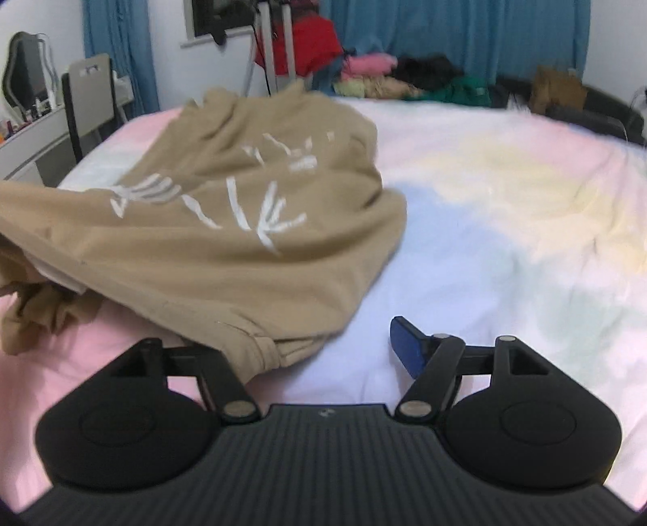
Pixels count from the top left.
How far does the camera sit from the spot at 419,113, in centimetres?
Approximately 47.6 centimetres.
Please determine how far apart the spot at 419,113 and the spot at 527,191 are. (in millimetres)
They're about 256 millimetres apart.
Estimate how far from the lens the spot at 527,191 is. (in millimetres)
Estimated at 304 millimetres.
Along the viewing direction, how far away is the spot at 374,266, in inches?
It's roughly 7.0 inches from the lens.
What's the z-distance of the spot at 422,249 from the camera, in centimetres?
Estimated at 23.2 centimetres.
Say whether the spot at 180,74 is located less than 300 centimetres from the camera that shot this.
yep
